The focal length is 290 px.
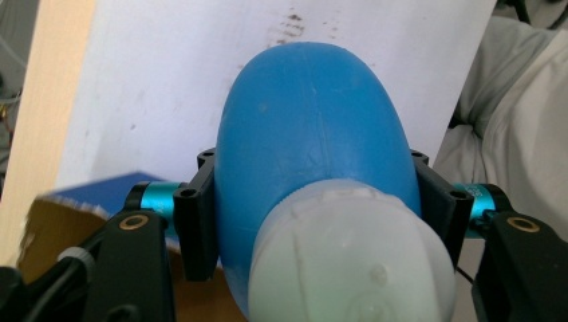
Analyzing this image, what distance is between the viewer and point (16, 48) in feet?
3.519

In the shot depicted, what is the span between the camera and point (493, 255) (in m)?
0.068

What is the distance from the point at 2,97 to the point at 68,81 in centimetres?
102.6

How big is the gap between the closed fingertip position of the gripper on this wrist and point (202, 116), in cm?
31.9

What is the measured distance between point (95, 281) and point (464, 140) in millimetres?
600

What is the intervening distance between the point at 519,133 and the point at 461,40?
0.198 meters

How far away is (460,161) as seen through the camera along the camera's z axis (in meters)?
0.505

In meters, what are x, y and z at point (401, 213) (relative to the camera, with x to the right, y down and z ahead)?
(0.024, 0.011, 0.060)

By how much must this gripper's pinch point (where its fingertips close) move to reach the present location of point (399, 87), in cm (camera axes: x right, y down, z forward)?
(14.5, -10.5, 27.3)

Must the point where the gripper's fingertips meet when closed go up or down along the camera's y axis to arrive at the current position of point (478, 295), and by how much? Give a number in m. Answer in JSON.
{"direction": "down", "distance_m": 0.027}

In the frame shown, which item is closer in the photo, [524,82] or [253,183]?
[253,183]

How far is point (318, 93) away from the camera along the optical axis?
8.7 cm

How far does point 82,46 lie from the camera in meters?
0.413

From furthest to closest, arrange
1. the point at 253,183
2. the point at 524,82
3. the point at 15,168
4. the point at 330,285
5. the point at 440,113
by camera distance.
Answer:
the point at 524,82
the point at 15,168
the point at 440,113
the point at 253,183
the point at 330,285

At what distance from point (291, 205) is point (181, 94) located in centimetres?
37.6

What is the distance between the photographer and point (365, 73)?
0.099m

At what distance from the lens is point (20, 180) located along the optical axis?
431mm

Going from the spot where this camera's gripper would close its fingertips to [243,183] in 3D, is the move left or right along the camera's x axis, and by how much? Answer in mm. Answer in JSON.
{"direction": "left", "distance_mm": 21}

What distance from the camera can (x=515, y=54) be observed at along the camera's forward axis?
1.561ft

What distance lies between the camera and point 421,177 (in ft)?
0.305

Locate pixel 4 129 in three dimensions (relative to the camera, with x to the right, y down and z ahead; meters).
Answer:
(-1.066, -0.120, 1.102)

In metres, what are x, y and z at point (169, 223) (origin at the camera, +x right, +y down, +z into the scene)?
(-0.033, 0.018, 0.084)

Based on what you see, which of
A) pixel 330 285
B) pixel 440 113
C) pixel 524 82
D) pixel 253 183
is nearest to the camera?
pixel 330 285

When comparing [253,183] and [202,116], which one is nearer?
[253,183]

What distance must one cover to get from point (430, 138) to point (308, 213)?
38.6 centimetres

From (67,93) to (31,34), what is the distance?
0.969m

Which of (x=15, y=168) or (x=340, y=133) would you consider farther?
(x=15, y=168)
